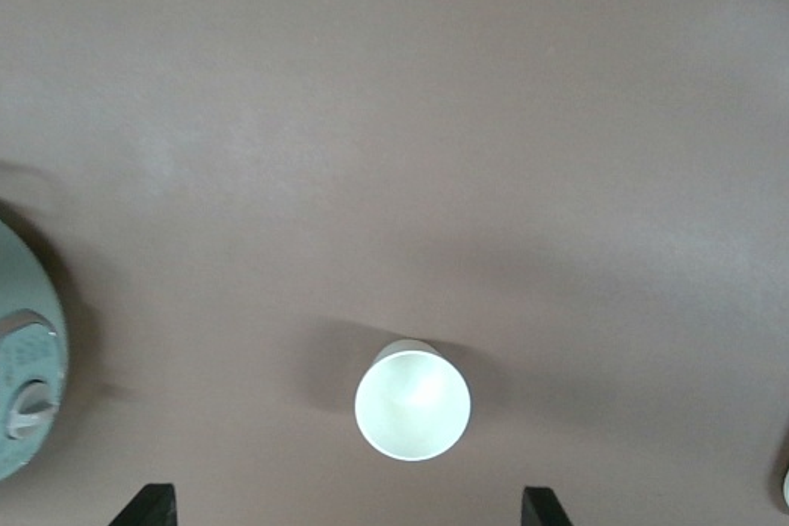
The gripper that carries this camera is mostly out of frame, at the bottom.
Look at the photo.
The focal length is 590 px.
Question: How far past the fingertips, in the pointing direction, is the cup at (413, 402)? Report lengths in cm. Answer in a sentence.
Answer: The axial distance from the jaws to the cup at (413, 402) is 24.5 cm.

Question: Is the gripper more to the left than the cup at (413, 402) is? Reply YES or NO.
Answer: YES

